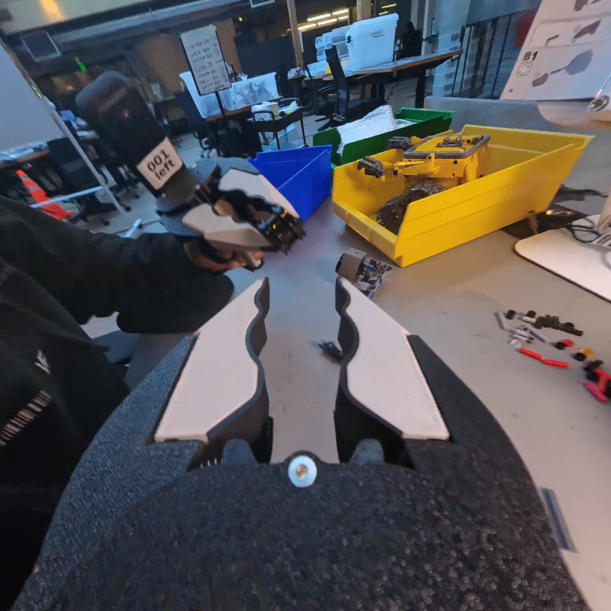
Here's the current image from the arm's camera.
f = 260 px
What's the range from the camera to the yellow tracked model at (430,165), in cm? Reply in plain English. Measured from the camera, the yellow tracked model at (430,165) is 36 centimeters away.
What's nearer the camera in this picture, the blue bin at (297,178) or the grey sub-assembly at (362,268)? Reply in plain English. In the comparison between the blue bin at (297,178) and the grey sub-assembly at (362,268), the closer to the camera is the grey sub-assembly.
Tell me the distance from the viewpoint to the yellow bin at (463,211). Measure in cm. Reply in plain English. The depth of the yellow bin at (463,211) is 34 centimeters.
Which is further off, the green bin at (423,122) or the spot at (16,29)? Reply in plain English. Comparing how far the green bin at (423,122) and the spot at (16,29) are from the camera, the farther is the spot at (16,29).
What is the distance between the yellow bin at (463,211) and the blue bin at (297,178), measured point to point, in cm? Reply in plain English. In the real scene, the yellow bin at (463,211) and the blue bin at (297,178) are separated by 28 centimeters, point to point.
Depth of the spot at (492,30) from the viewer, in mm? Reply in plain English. Along the camera's viewing axis, the spot at (492,30) is 3787 millimeters out.
